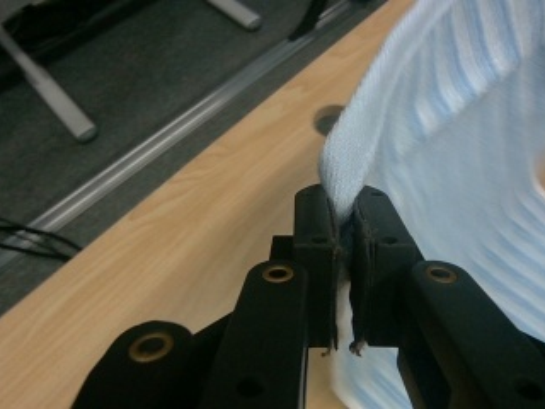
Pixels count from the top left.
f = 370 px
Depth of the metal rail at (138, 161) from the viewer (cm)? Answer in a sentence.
The distance from the camera to the metal rail at (138, 161) is 124.9 cm.
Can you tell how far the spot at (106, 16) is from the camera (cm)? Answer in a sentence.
From the viewpoint of this photo, the spot at (106, 16) is 163.3 cm away.
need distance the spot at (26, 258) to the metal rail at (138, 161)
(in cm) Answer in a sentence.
The distance from the spot at (26, 258) to the metal rail at (138, 161) is 42.9 cm.
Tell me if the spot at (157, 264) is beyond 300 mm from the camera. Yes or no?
yes
